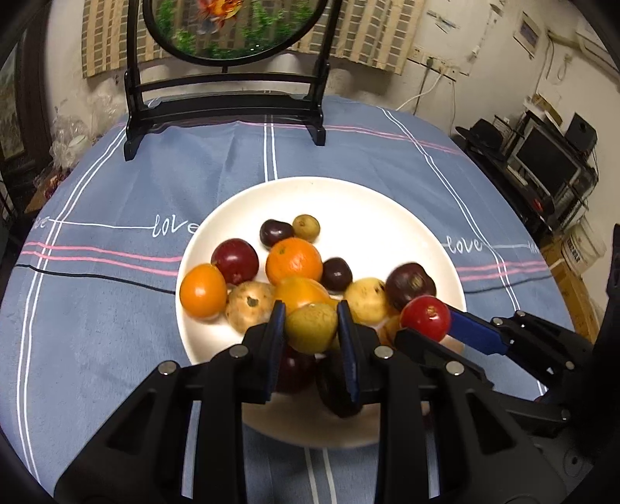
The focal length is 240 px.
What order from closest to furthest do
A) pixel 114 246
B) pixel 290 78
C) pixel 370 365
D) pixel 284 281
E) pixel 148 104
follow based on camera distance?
pixel 370 365
pixel 284 281
pixel 114 246
pixel 290 78
pixel 148 104

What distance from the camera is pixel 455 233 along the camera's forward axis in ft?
0.968

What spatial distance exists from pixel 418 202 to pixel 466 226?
90 mm

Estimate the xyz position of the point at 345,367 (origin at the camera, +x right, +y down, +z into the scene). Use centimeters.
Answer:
(1.5, 5.0, 8.9)

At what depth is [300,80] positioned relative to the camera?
0.351 meters

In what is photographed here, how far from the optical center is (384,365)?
0.234 feet

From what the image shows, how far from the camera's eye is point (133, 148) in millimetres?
292

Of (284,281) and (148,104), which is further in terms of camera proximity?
(148,104)

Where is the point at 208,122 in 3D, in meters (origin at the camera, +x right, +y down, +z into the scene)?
(-0.190, -0.231, 0.375)

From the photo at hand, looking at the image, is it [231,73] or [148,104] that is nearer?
[231,73]

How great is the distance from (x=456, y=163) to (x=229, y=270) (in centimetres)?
51.7

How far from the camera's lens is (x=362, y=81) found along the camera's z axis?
89.2 centimetres

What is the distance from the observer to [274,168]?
0.319 metres

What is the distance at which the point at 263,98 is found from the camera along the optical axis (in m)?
0.366

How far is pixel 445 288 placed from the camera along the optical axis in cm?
21.0

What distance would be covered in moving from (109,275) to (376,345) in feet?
0.773

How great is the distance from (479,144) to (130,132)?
4.498 ft

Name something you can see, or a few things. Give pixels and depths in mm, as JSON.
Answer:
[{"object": "white plate", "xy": [368, 216], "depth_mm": 262}, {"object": "yellow-green round fruit", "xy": [310, 330], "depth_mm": 105}, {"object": "black wooden stand", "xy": [224, 104], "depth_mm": 351}]
